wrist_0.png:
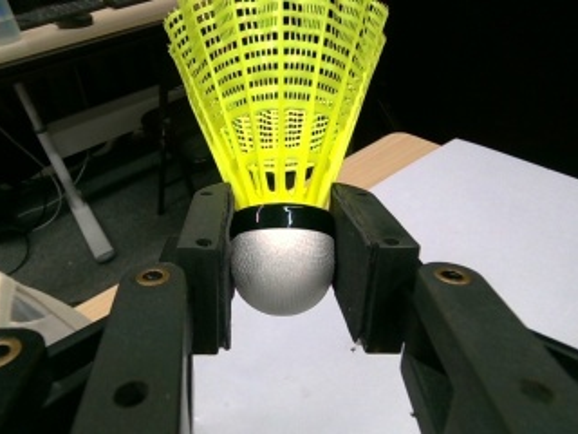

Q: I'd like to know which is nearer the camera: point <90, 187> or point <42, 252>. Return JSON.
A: {"answer": "point <42, 252>"}
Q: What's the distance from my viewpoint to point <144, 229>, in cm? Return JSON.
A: {"answer_cm": 152.8}
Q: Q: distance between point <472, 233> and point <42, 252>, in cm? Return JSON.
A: {"answer_cm": 154.8}
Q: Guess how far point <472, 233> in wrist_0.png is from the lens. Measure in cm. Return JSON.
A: {"answer_cm": 44.1}
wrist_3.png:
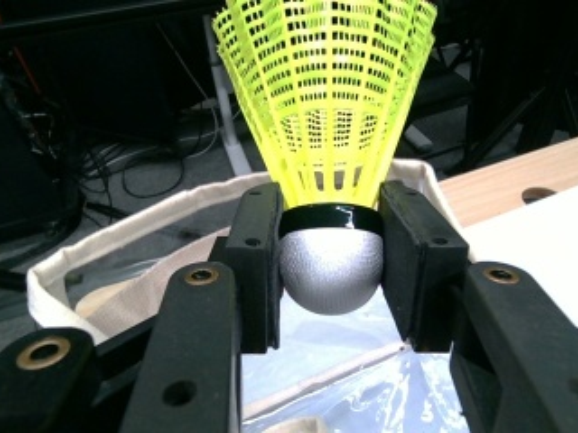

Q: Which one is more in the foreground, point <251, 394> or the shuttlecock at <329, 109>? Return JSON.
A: {"answer": "shuttlecock at <329, 109>"}
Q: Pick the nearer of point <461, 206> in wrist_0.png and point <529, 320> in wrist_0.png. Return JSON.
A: {"answer": "point <529, 320> in wrist_0.png"}
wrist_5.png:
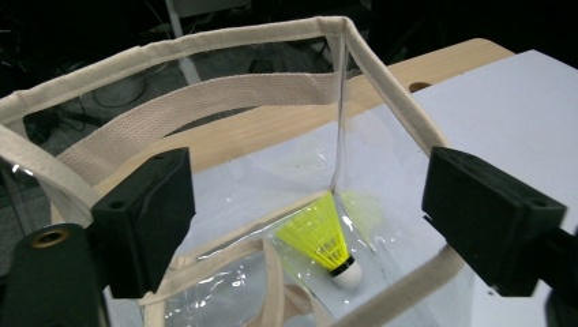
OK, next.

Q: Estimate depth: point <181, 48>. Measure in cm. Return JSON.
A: {"answer_cm": 16.7}
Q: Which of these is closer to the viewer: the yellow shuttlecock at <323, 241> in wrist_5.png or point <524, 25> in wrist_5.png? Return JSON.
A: {"answer": "yellow shuttlecock at <323, 241> in wrist_5.png"}
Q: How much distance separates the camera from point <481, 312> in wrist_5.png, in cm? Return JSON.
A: {"answer_cm": 25.6}
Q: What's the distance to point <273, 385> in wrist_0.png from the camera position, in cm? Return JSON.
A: {"answer_cm": 31.9}
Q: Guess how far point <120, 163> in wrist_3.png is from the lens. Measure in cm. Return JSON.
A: {"answer_cm": 176.3}
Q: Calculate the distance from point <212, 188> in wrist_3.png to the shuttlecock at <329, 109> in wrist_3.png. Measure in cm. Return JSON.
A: {"answer_cm": 11.2}
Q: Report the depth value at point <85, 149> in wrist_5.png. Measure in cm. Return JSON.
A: {"answer_cm": 16.1}
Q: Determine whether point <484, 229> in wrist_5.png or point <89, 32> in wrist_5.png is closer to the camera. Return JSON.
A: {"answer": "point <484, 229> in wrist_5.png"}
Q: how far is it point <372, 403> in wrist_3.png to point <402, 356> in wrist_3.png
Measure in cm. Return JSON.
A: {"answer_cm": 4.6}
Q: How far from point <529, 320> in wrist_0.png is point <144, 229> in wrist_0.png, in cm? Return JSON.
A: {"answer_cm": 141.6}
